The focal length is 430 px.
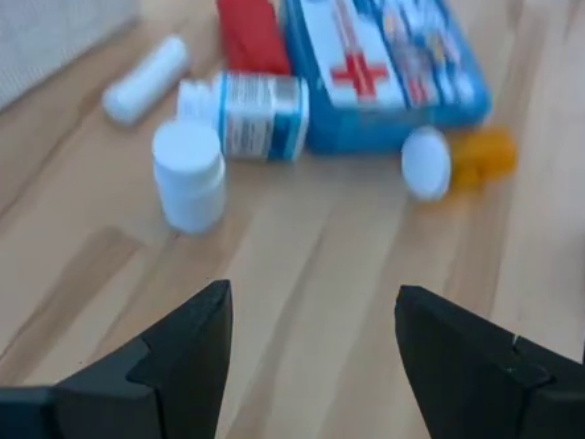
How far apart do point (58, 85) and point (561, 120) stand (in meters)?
0.447

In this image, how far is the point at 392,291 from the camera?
0.986 feet

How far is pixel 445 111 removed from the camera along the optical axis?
1.045 feet

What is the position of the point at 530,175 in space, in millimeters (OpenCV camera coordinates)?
(203, -38, 374)

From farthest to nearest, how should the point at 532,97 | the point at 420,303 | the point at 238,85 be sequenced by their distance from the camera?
the point at 532,97
the point at 238,85
the point at 420,303

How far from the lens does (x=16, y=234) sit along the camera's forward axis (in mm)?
269

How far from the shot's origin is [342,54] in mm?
313

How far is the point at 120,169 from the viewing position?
1.002 ft

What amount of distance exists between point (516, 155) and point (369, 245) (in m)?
0.173

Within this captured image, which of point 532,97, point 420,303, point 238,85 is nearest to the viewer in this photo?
point 420,303

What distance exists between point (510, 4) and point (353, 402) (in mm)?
469

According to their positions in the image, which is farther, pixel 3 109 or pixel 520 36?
pixel 520 36

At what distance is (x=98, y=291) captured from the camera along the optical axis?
0.263 meters

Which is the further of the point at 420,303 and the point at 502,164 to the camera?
the point at 502,164

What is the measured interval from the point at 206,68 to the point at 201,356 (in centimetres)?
33.3

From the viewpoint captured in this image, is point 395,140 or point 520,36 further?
point 520,36

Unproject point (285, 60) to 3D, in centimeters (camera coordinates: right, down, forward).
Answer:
(-0.5, -12.2, 33.1)

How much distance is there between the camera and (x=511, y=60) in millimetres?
444

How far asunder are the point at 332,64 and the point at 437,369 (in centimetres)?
26.2

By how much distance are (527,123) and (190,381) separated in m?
0.423

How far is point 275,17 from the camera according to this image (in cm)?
35.3

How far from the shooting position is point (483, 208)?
1.146 ft

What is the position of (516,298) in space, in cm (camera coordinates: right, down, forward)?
(16.3, 5.7, 31.6)
